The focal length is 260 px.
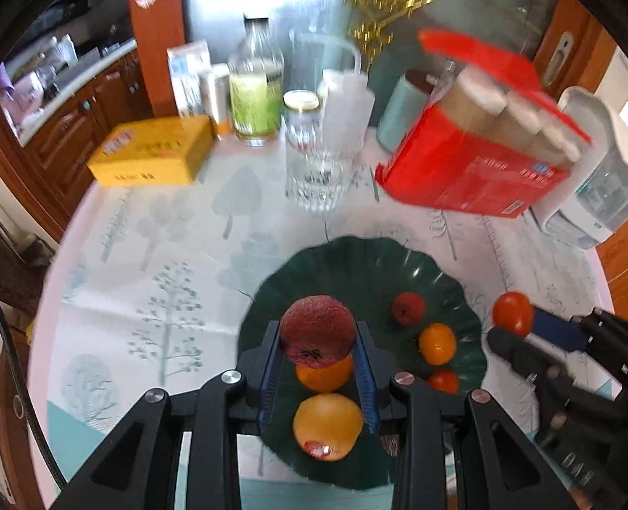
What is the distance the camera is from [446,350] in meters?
0.20

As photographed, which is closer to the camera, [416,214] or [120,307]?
[120,307]

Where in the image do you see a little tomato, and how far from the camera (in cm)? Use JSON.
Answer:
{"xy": [444, 379], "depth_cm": 19.3}

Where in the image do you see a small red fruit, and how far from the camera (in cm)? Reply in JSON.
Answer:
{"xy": [408, 308], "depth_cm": 22.2}

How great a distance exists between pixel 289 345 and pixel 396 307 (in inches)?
6.11

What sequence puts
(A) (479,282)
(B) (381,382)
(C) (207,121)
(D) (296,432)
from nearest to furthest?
(B) (381,382) → (D) (296,432) → (A) (479,282) → (C) (207,121)

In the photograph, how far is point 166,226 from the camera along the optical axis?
273 mm

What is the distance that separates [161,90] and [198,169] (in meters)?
0.20

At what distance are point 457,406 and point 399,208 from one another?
11.41 inches

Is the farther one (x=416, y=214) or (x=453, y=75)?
(x=416, y=214)

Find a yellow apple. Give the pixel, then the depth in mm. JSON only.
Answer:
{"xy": [328, 426], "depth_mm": 150}

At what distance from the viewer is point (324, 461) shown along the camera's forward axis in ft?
0.53

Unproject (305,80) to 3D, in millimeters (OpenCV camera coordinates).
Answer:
(-13, -278, 345)

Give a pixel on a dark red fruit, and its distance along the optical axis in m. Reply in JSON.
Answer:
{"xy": [318, 329], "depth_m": 0.099}

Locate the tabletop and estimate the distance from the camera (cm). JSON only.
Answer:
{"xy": [147, 248], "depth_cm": 25.6}

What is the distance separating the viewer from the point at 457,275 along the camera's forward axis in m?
0.28

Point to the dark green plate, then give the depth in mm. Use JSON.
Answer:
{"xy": [371, 280], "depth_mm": 255}

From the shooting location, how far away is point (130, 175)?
282 mm

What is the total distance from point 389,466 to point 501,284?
0.27m

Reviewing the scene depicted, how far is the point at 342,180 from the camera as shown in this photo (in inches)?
11.61

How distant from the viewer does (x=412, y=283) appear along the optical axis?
25.6 centimetres

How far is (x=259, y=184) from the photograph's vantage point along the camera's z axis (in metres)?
0.32

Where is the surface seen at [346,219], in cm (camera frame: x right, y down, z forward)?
(3.8, -4.2, 30.4)
